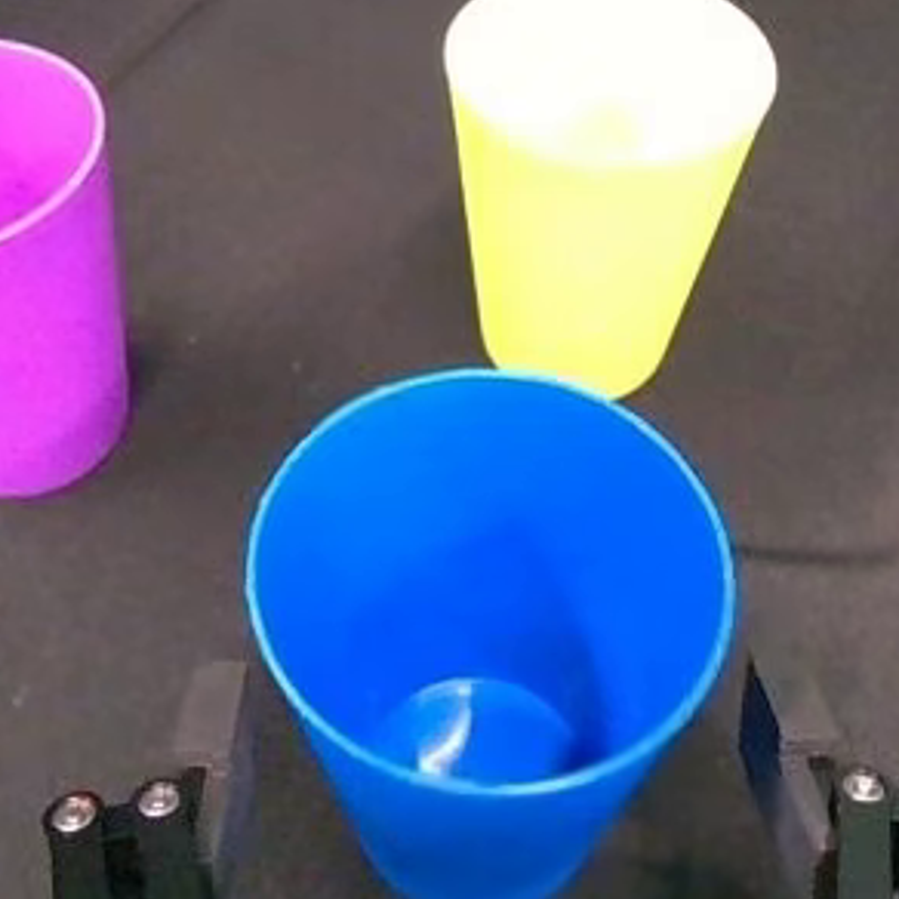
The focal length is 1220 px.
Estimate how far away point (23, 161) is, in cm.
25.5
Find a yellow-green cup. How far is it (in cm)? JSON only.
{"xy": [611, 84], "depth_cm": 27.0}
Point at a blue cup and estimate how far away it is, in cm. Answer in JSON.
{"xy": [494, 577], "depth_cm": 21.1}
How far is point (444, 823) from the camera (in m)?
0.153
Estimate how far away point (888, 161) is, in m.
0.341
